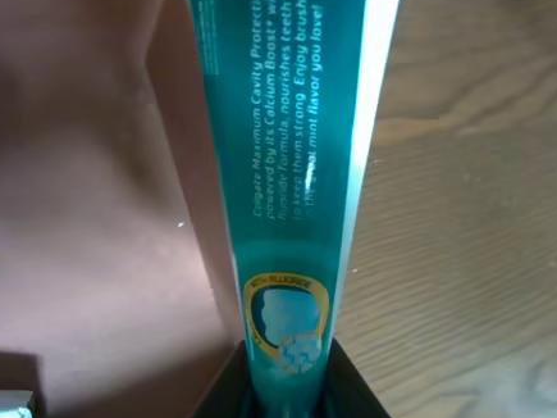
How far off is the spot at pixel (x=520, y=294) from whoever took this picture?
About 0.310 metres from the camera.
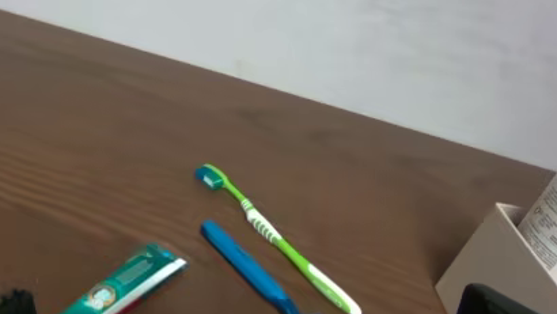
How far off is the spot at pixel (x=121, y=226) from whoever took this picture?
About 0.324 metres from the camera.
